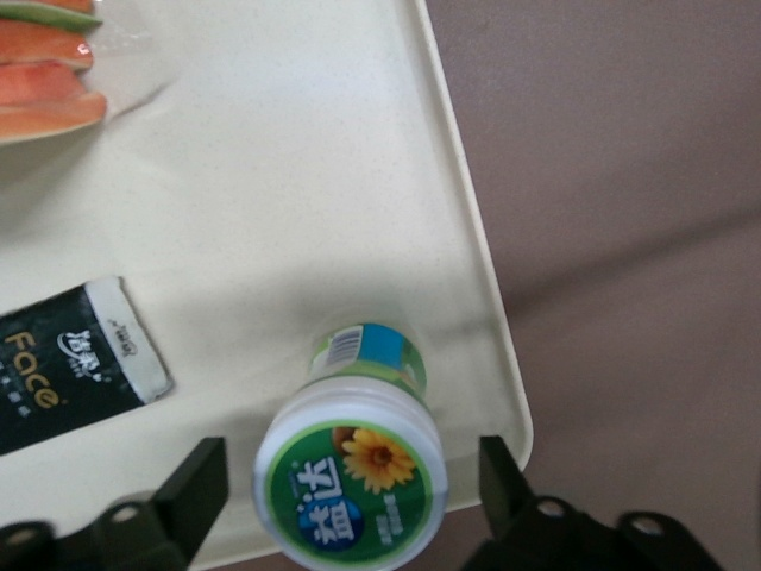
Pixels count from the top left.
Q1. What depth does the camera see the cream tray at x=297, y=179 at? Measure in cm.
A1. 18.7

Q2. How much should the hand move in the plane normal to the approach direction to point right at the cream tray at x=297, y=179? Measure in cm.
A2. left 2.6 / up 9.2

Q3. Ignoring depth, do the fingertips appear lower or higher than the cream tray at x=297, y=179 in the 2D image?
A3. lower

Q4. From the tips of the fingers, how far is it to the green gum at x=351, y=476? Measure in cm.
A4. 3.5

